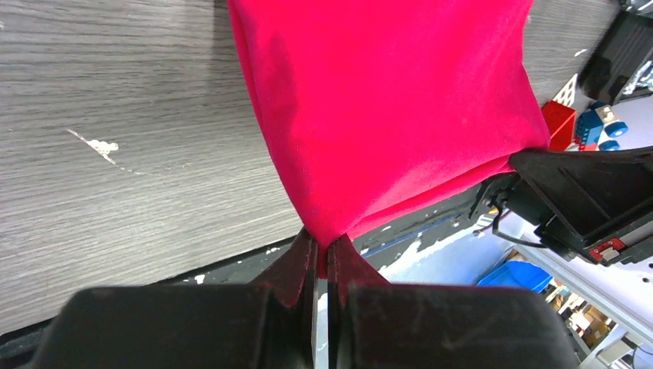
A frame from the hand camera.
Query: which of the surface at (612, 103) and the surface at (144, 111) does the camera see from farther away
Reply in plain English.
Result: The surface at (612, 103), it's more distant.
Query: Along the viewing direction, how far away is the surface at (186, 276)? Reply in plain English.
Result: The surface at (186, 276) sits about 22.2 centimeters away.
Query: Looking at this photo, what's the depth of the surface at (465, 199)? Reply in plain English.
Result: The camera is 44.3 centimeters from the surface at (465, 199).
Query: camera to the surface at (323, 254) longer than camera to the surface at (258, 194)?
Result: No
Query: What is the distance between the camera and the surface at (96, 218)? Reply in plain English.
Result: It's roughly 16.2 centimeters from the lens.
Query: How far does the surface at (465, 199) sit from the surface at (612, 103)? Reply in plain English.
Result: Roughly 21.6 centimeters.
